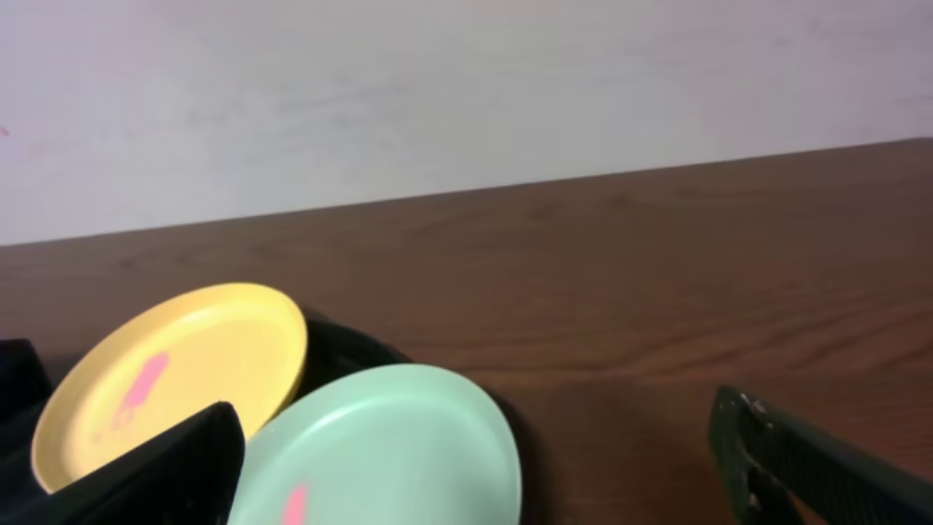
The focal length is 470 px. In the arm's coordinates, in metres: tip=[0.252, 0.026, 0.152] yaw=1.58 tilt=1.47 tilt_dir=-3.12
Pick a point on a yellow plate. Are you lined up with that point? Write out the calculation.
Yellow plate: pixel (206, 350)
Going straight down, the gripper lands: below the image
Gap right in the image ~ -0.238 m
Gap up in the image ~ 0.230 m
Image right, in the arm's axes = (cos(yaw), sin(yaw)) = (cos(1.58), sin(1.58)) = (-0.009, 1.000)
Image up, in the arm's axes = (-sin(yaw), cos(yaw)) = (-1.000, -0.009)
Move = gap right * image right + gap up * image up = -0.238 * (-0.009, 1.000) + 0.230 * (-1.000, -0.009) = (-0.228, -0.240) m
Target = tip + move = (0.252, 0.026) + (-0.228, -0.240) = (0.024, -0.214) m
Distance to move = sqrt((-0.228)**2 + (-0.240)**2) = 0.331 m
Lined up (within 0.02 m)? 0.331 >= 0.02, so no
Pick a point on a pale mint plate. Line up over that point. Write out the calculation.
Pale mint plate: pixel (387, 452)
Going straight down, the gripper lands: below the image
Gap right in the image ~ -0.069 m
Gap up in the image ~ 0.115 m
Image right, in the arm's axes = (cos(yaw), sin(yaw)) = (cos(1.58), sin(1.58)) = (-0.009, 1.000)
Image up, in the arm's axes = (-sin(yaw), cos(yaw)) = (-1.000, -0.009)
Move = gap right * image right + gap up * image up = -0.069 * (-0.009, 1.000) + 0.115 * (-1.000, -0.009) = (-0.114, -0.070) m
Target = tip + move = (0.252, 0.026) + (-0.114, -0.070) = (0.138, -0.044) m
Distance to move = sqrt((-0.114)**2 + (-0.070)**2) = 0.134 m
Lined up to begin with (within 0.02 m)? 0.134 >= 0.02, so no
